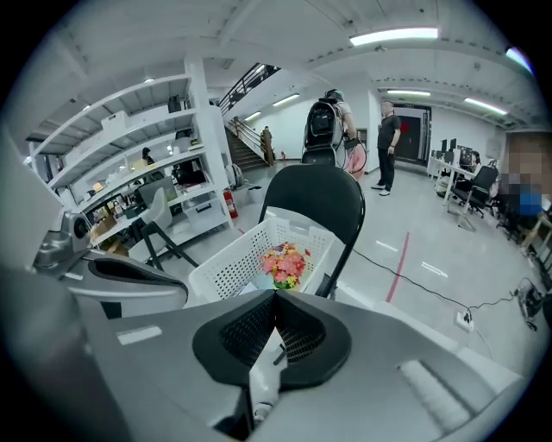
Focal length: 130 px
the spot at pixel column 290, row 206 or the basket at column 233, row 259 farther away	the spot at pixel column 290, row 206
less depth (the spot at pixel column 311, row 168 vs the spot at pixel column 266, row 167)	the spot at pixel column 311, row 168
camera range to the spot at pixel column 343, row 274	895 millimetres
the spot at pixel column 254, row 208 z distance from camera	2098 millimetres
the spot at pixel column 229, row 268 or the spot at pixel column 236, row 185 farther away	the spot at pixel column 236, row 185
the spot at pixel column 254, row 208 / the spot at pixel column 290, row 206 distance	1653 millimetres
